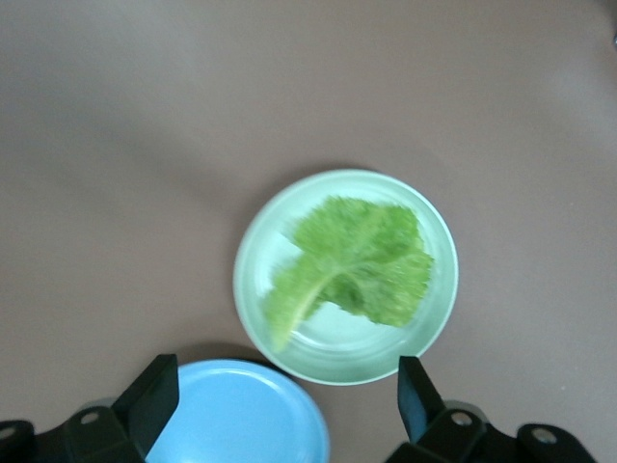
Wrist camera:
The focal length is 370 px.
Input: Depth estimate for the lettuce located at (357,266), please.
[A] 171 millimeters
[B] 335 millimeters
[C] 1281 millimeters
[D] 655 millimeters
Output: B
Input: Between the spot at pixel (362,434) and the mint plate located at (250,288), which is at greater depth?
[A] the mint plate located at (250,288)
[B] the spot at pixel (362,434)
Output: B
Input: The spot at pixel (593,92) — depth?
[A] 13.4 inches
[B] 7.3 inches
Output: A
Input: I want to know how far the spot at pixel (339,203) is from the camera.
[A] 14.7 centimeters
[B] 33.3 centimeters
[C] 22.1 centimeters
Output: B
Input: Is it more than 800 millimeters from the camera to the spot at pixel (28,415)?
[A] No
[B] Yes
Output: A
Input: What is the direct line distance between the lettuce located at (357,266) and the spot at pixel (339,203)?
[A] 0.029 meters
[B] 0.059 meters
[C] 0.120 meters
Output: B
